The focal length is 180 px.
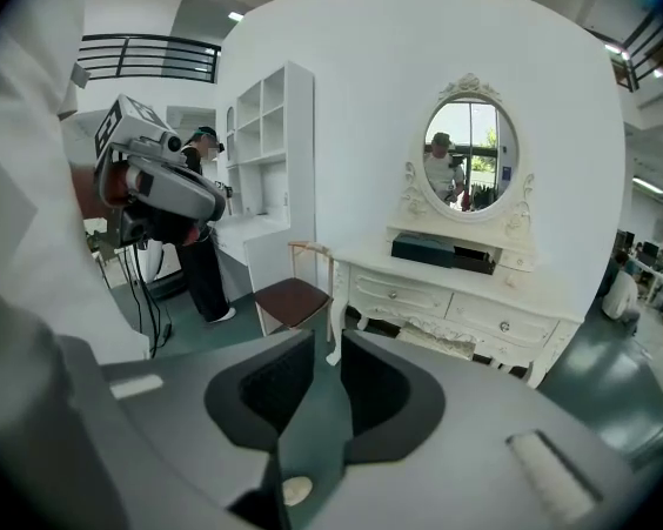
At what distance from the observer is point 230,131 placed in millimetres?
1243

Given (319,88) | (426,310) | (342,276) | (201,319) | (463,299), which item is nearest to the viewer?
(463,299)

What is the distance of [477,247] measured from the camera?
63.2 centimetres

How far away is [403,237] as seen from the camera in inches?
27.53

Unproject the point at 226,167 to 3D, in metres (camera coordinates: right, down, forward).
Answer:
(-1.055, -0.955, 1.459)

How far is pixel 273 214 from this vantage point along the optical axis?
1.48m

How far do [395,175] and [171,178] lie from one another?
3.283 ft

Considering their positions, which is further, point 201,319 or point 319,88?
point 201,319

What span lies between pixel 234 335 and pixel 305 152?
4.861 ft

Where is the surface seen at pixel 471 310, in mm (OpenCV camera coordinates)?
(461, 160, 494)

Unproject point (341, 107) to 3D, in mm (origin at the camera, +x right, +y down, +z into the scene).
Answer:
(64, -985, 871)

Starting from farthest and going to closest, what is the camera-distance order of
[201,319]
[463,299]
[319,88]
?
[201,319]
[319,88]
[463,299]

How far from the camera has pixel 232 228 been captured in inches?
44.38

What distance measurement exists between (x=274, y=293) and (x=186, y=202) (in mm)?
990

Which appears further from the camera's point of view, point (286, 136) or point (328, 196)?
point (328, 196)

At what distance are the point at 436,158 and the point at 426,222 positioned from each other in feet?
1.08

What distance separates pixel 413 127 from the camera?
2.339 ft

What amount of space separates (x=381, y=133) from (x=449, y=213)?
1.893 ft

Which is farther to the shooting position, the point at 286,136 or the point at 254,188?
the point at 254,188

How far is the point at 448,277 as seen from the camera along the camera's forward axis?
0.54m

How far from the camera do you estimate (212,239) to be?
1.24m

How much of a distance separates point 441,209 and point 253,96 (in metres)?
1.64

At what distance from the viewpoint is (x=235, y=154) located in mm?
1266
